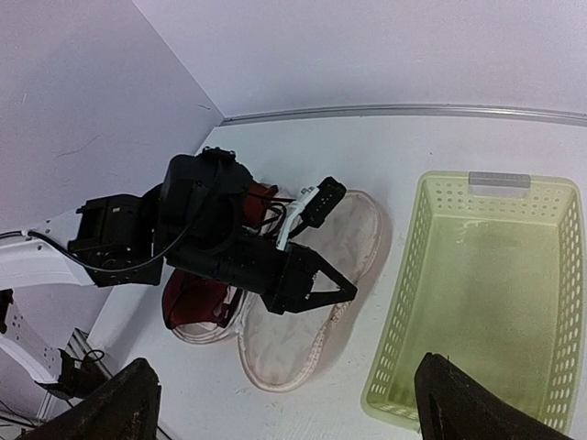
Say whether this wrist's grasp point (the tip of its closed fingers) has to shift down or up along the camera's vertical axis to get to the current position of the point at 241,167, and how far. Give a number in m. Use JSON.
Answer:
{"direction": "up", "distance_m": 0.098}

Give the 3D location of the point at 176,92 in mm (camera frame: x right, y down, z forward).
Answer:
(-309, -359, 793)

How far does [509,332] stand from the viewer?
28.9cm

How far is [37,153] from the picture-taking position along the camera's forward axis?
0.521m

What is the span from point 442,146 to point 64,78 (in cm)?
79.2

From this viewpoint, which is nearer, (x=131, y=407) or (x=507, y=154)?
(x=131, y=407)

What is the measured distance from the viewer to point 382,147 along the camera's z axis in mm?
544

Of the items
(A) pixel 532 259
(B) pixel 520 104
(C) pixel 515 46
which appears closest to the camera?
(A) pixel 532 259

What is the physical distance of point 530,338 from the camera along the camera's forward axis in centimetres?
27.0

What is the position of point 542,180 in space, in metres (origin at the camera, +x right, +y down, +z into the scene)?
(0.297, -0.047, 0.281)

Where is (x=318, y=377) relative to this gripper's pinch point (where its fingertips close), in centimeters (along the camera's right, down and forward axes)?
(4.0, 15.3, 28.0)

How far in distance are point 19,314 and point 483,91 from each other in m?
0.893

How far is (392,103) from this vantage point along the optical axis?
62.0 centimetres

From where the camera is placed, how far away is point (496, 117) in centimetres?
45.9

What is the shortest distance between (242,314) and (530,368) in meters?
0.399

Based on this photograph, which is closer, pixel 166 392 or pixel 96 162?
pixel 166 392

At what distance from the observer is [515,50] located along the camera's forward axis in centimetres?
37.6

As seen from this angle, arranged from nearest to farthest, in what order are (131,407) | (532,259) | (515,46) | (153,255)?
(131,407), (153,255), (532,259), (515,46)

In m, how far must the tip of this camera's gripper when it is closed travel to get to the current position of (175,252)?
0.207

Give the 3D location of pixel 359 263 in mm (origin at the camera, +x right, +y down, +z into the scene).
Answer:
(102, 61, 437)

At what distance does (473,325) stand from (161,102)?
0.844 meters

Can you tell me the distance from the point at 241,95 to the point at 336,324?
66.4cm

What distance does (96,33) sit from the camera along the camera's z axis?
1.868ft

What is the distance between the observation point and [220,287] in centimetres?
48.5

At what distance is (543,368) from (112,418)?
39.6cm

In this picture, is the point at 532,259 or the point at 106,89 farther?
the point at 106,89

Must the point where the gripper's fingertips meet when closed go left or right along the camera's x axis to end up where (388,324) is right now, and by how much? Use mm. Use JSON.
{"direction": "right", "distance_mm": 102}
